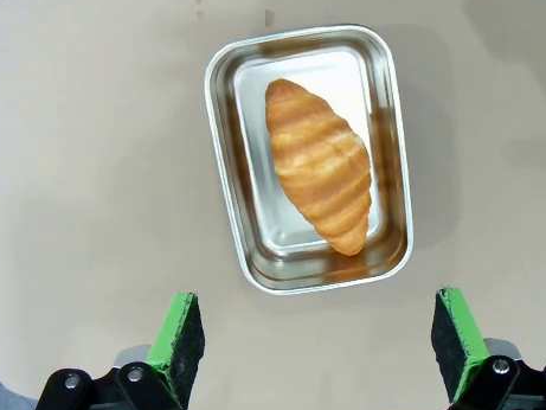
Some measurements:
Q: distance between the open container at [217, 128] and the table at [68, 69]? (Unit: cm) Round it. That's roughly 15 cm.
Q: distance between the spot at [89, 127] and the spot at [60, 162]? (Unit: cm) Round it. That's roughly 5 cm.
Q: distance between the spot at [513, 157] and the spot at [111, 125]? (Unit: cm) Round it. That's roughly 34 cm.
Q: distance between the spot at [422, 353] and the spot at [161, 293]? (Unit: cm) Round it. That's roughly 26 cm.
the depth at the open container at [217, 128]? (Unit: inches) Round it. Looks like 12 in.
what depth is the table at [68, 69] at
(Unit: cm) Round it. The table at [68, 69] sits about 33 cm away.
